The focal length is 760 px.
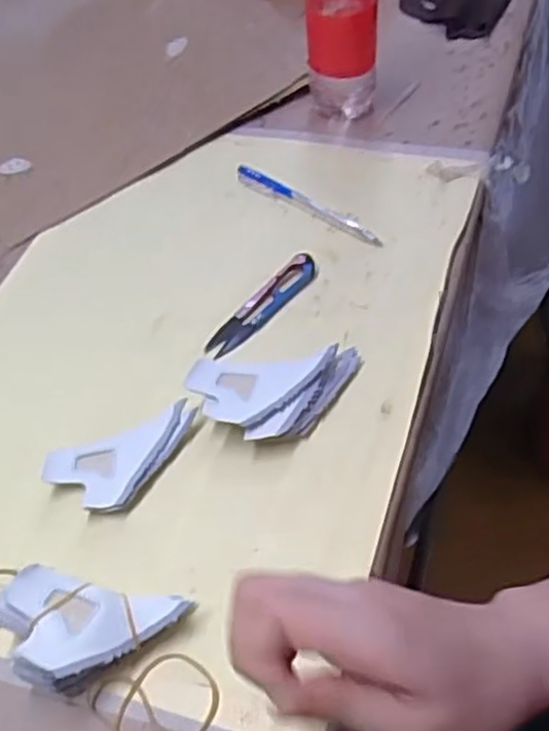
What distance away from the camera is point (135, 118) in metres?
0.637

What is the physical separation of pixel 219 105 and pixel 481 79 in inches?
8.72

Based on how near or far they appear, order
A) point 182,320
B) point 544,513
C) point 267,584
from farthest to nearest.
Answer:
point 544,513 → point 182,320 → point 267,584

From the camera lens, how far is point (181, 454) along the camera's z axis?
1.462 ft

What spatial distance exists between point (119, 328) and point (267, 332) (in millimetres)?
100

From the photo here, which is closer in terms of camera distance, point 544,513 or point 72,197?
point 72,197

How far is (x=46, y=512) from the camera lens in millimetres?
430

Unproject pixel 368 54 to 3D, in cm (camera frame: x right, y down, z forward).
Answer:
(7.1, -23.4, 58.9)

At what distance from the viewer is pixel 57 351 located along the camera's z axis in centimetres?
49.6

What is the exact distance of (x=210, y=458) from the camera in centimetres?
44.5

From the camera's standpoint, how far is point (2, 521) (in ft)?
1.415

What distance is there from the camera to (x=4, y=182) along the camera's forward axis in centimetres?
61.9

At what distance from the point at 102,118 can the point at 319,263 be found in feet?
0.764

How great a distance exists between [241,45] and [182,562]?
0.472 meters

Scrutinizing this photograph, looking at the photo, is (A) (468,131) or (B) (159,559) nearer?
(B) (159,559)

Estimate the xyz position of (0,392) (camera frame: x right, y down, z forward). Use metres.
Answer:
(-0.169, 0.017, 0.475)

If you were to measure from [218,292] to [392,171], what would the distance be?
0.561 feet

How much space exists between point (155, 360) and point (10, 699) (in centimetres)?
22.2

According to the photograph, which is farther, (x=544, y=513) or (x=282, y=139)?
(x=544, y=513)

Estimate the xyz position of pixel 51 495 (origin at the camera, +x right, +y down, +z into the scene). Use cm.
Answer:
(-12.7, 7.4, 43.4)

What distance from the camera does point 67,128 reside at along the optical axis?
24.39 inches

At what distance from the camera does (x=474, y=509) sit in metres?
1.160

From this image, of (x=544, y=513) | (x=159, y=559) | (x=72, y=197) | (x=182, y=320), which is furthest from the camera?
(x=544, y=513)
